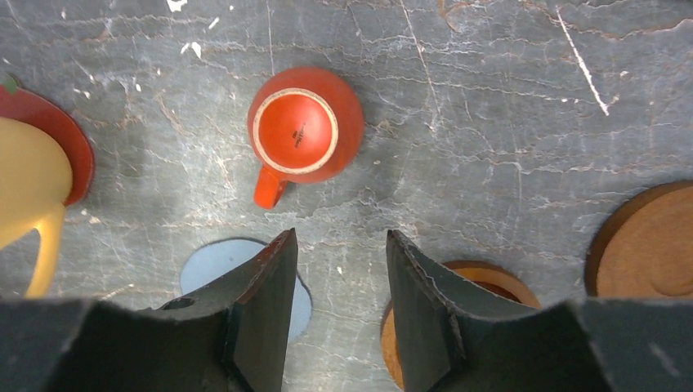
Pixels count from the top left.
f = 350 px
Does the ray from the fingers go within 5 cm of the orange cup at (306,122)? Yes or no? yes
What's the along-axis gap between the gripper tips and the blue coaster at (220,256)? 3.3 cm
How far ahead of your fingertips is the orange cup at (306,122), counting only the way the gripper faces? 4.3 cm
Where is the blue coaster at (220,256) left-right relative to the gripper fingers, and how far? left by 7.9 cm
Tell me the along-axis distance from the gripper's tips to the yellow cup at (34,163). 5.2 cm
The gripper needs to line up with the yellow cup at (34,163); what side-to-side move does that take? left by 16.6 cm
